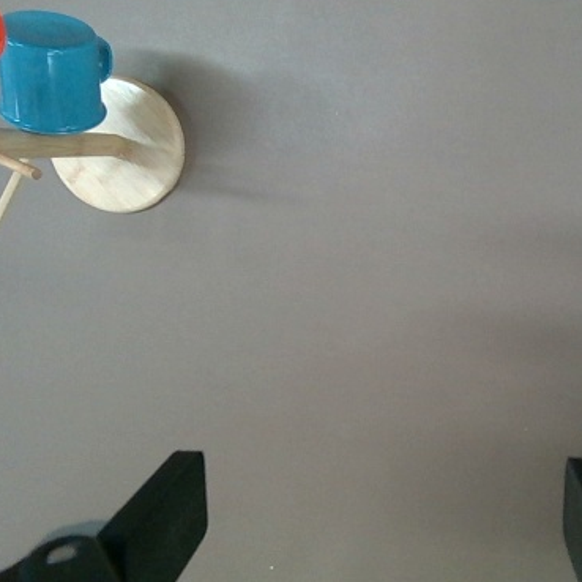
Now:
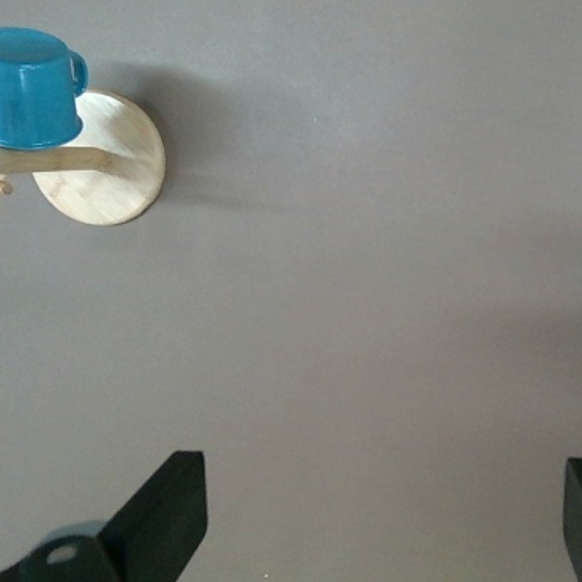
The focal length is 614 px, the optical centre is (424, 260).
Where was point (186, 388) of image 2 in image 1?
[198, 378]
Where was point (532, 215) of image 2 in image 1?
[550, 215]
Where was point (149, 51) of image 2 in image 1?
[171, 39]
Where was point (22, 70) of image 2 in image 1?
[50, 54]
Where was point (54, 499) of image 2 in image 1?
[62, 485]
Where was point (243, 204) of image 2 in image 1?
[262, 195]
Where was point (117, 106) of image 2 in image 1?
[138, 93]
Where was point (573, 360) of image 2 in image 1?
out of view
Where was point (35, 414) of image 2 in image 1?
[45, 399]
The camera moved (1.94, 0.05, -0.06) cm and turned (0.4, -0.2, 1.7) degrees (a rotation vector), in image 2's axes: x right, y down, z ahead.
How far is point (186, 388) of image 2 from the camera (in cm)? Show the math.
Same point in image 1: (198, 378)
Lens distortion: small
With the camera's turn undone = (198, 378) rotated by (-0.4, 0.2, -1.7) degrees = (204, 389)
Disparity in x = 204 − 186 = 18 px
Pixels from centre = 204 − 424 = -220 px
Depth = (focal length × move right − pixels from centre × move ahead) ÷ disparity = (614 × 1.94 − (-220) × (-0.06)) ÷ 18 = (1191.16 − 13.2) ÷ 18 = 1177.96 ÷ 18 = 65.4 cm
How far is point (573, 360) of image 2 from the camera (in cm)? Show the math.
Same point in image 1: out of view, so can't triangulate
Depth by eye ≈ 63.2 cm
